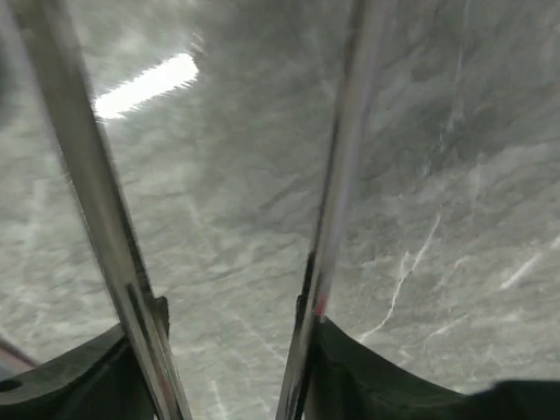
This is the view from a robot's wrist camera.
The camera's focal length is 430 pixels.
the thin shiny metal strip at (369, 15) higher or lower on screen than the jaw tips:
higher
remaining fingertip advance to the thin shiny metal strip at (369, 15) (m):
0.035
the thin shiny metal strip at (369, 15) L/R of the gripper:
right
